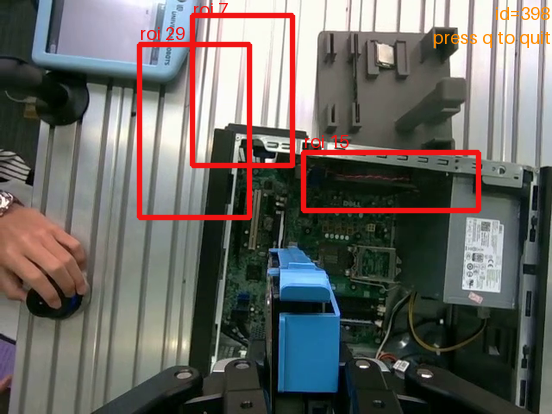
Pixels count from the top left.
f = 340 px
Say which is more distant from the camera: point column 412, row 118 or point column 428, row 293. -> point column 412, row 118
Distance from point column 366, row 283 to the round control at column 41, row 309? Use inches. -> I'd say 17.5 inches.
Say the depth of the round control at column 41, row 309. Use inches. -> Looks like 17.7 inches.
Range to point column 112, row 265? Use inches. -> It's 20.0 inches away.
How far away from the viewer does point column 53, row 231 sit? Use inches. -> 18.8 inches, roughly.
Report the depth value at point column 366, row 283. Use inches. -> 19.3 inches or so.
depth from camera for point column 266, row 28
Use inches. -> Roughly 21.1 inches.
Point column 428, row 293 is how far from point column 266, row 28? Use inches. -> I'd say 17.8 inches.
